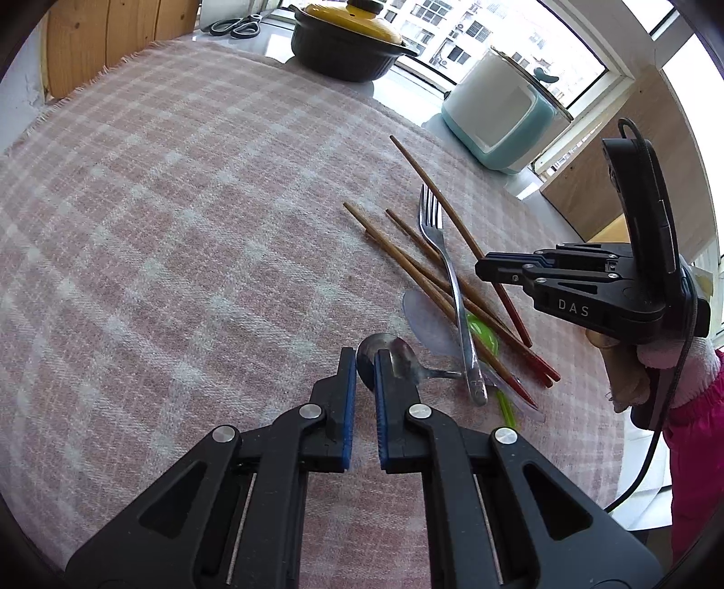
Query: I want to know how far the spot at (278, 212) is from the camera.
A. 8.6 centimeters B. 16.9 centimeters
Result: B
Query: Is the spot at (447, 398) further back in the scene than the spot at (473, 232)?
A. No B. Yes
Result: A
Query: Looking at this photo, what's the depth of the spot at (241, 447)?
A. 9.7 centimeters B. 6.3 centimeters
Result: B
